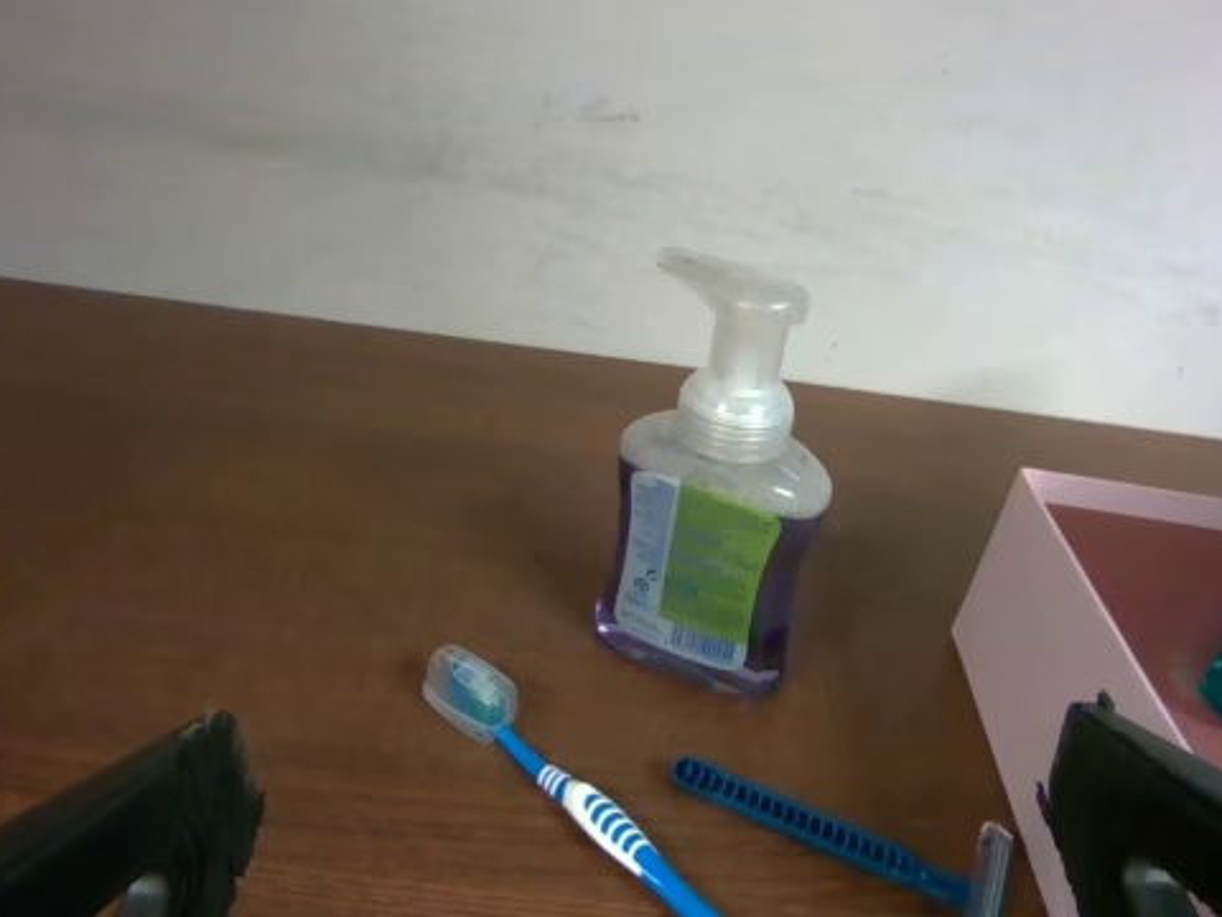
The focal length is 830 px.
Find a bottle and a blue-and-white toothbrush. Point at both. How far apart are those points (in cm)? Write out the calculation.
Bottle: pixel (726, 487), depth ≈ 29.0 cm
Blue-and-white toothbrush: pixel (472, 699), depth ≈ 29.8 cm
Difference in the image plane ≈ 11.9 cm
Depth difference = 29.8 − 29.0 = 0.8 cm
Total distance = √(difference in the image plane² + depth difference²) = √(11.9² + 0.8²) = 11.9 cm
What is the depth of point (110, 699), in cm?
29.7
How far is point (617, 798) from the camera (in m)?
0.290
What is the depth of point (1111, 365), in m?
0.626
